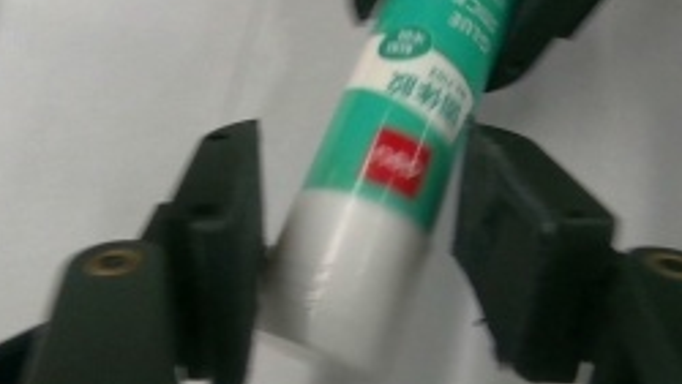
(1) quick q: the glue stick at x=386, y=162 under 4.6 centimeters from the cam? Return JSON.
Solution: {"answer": false}
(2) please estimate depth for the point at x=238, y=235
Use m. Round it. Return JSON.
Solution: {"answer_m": 0.08}
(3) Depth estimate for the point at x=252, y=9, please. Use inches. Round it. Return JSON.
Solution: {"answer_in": 7}
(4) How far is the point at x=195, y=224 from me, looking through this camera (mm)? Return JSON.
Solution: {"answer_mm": 76}
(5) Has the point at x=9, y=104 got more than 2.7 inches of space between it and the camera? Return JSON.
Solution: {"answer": true}
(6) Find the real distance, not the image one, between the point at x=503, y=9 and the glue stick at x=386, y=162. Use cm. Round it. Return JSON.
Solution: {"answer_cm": 4}
